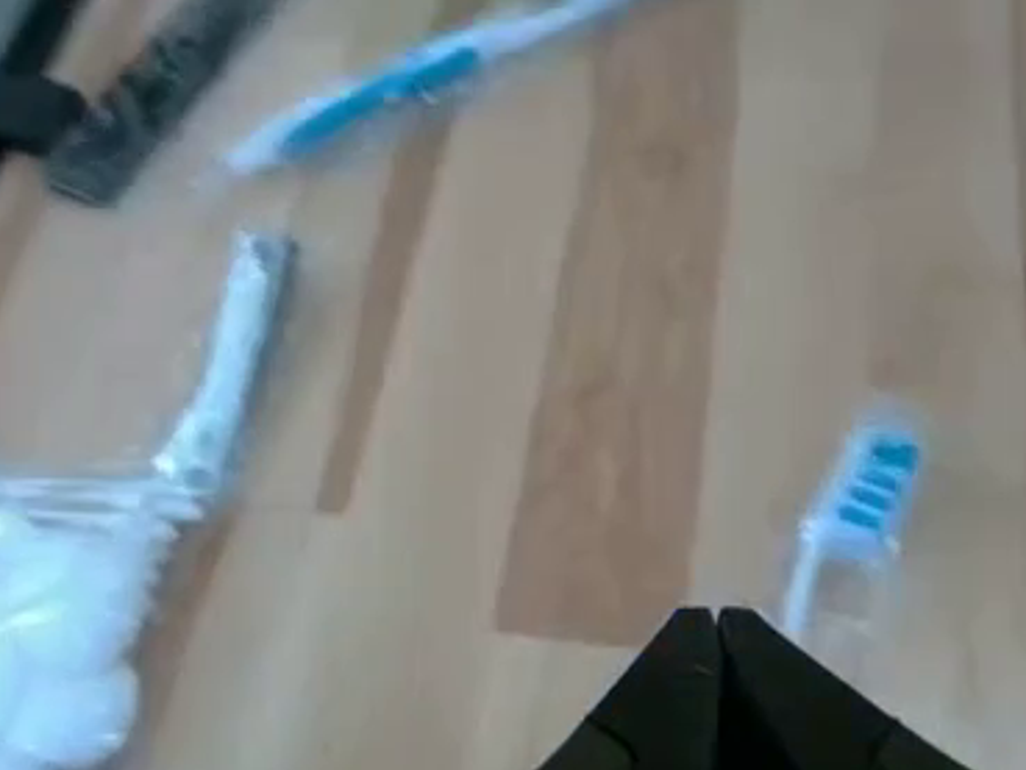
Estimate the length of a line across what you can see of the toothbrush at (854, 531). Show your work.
True size ≈ 2.4 cm
Endpoints: (809, 507), (894, 554)
Size in the image = √((894 − 809)² + (554 − 507)²) = 97 px
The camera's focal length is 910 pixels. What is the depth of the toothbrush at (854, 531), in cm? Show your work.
Depth = focal length × true size / size in the image = 910 × 2.4 / 97 = 22.5 cm
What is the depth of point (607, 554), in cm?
22.8
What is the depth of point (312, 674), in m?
0.217
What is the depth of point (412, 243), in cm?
27.0
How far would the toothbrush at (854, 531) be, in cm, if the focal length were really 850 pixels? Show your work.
Depth = focal length × true size / size in the image = 850 × 2.4 / 97 = 21.0 cm
